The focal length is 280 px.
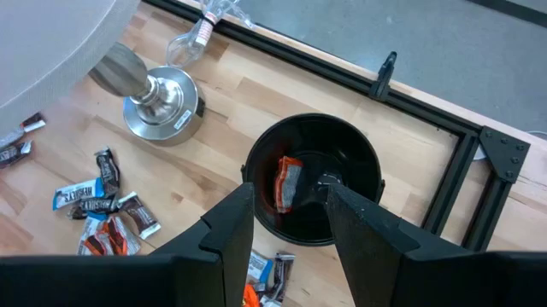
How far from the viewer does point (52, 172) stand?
473mm

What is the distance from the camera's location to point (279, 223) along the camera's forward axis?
34.9 cm

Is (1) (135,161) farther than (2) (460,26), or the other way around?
(2) (460,26)

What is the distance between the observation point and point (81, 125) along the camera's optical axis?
0.486m

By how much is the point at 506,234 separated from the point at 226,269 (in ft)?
1.501

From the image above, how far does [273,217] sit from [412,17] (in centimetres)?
142.1

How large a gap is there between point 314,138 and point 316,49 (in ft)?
0.561

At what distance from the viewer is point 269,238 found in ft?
1.332

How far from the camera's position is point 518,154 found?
1.215ft

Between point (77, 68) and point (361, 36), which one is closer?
point (77, 68)

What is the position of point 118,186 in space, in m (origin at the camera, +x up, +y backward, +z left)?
(-0.055, -0.441, 0.247)

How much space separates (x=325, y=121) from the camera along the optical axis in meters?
0.323

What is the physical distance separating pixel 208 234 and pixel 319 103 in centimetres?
39.9

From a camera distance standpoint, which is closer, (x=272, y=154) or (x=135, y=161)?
(x=272, y=154)

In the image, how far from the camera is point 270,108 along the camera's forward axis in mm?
450

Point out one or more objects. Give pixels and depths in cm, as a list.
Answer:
- orange-wrapped candy [286, 182]: 40.2 cm
- black basket [312, 180]: 41.4 cm

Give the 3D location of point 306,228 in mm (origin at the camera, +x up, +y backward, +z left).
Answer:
(-100, -359, -43)

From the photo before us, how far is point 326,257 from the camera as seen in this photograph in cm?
39.2
